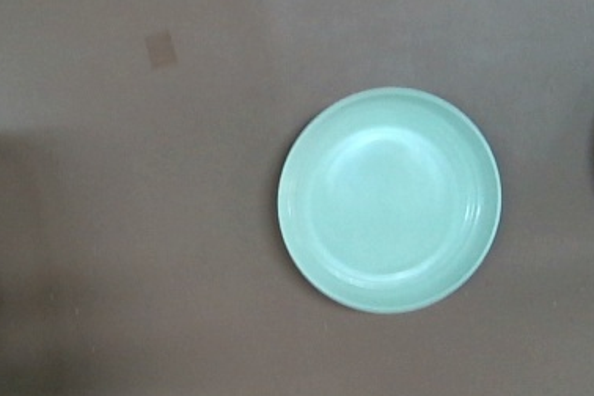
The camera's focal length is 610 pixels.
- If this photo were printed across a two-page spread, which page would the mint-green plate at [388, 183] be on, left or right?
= right
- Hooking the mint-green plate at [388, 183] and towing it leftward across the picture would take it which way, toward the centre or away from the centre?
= toward the centre
